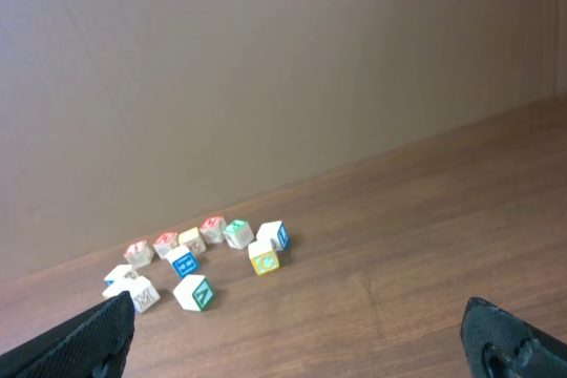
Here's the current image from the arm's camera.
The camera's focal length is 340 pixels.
Relative to my fingertips, how far to the side is the pale bird cube located at <272, 231>?
=> 36 millimeters to the left
Does the TCP fall short of the pale bird cube located at <272, 231> after 100 millimeters along its heading? (Y/N)
=> Y
